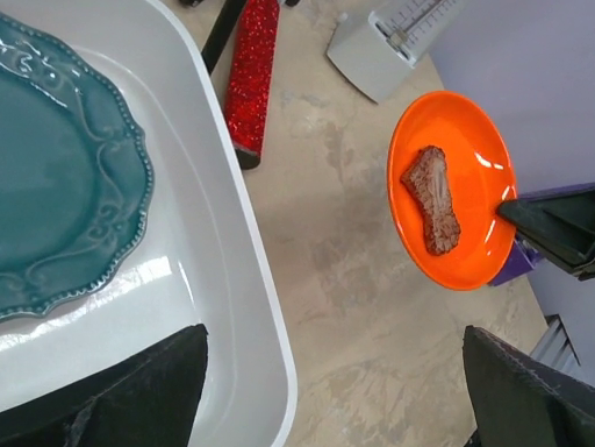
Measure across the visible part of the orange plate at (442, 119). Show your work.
True span ≈ 14.8 cm
Opposite edges: (452, 92), (452, 288)
Apparent span = 288 - 92 = 196 px
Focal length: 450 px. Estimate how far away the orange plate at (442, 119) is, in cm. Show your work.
Depth = focal length * true span / apparent span = 450 * 14.8 / 196 = 34.0 cm
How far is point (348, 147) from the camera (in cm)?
53.3
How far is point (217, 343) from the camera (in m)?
0.357
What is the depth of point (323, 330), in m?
0.447
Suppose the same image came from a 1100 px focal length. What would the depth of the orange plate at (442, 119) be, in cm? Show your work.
Depth = focal length * true span / apparent span = 1100 * 14.8 / 196 = 83.1 cm
